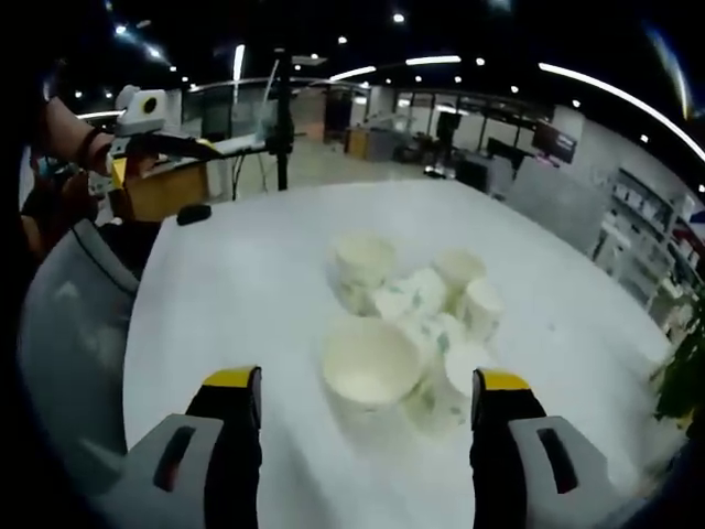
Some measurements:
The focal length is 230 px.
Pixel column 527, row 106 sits 3.2m from the camera.
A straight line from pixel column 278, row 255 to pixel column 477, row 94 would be 6.3m long.
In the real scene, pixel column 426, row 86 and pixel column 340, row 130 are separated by 2.6m, point to point.
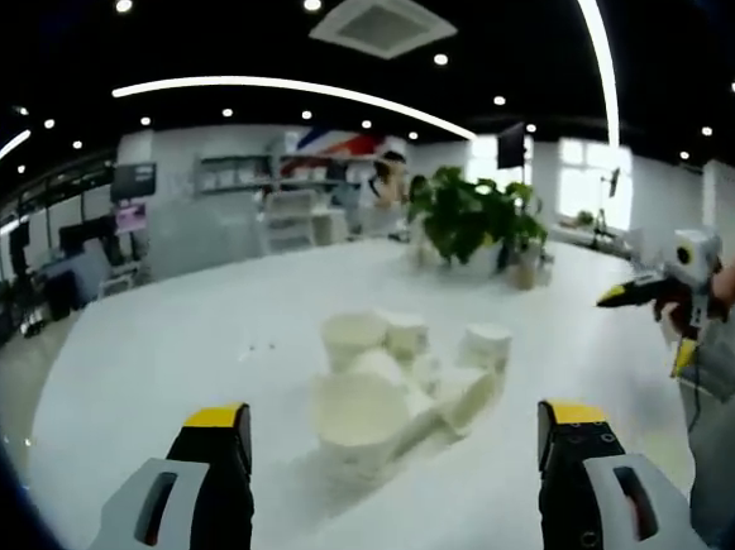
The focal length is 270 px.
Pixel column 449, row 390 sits 0.2m from the camera.
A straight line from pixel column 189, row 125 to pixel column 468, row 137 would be 5.5m long.
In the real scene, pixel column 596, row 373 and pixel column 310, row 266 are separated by 0.8m, point to point.
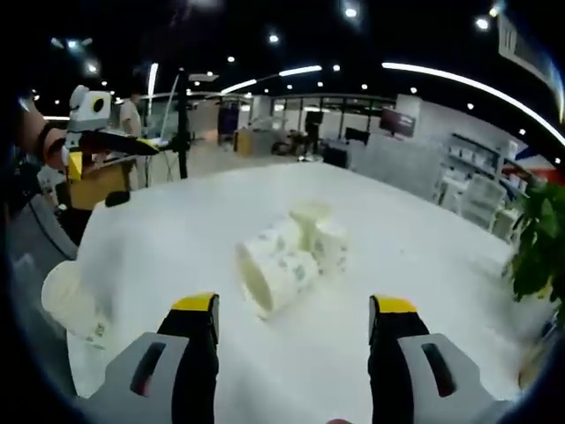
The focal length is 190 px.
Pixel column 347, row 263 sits 0.3m from the camera.
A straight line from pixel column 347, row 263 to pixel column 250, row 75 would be 6.0m long.
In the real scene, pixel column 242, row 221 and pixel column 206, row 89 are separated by 6.9m, point to point.
